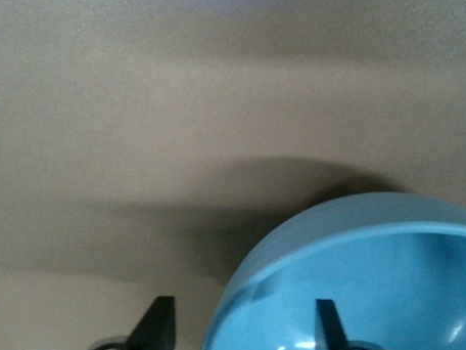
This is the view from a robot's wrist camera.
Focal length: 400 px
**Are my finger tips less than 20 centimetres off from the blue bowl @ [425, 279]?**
yes

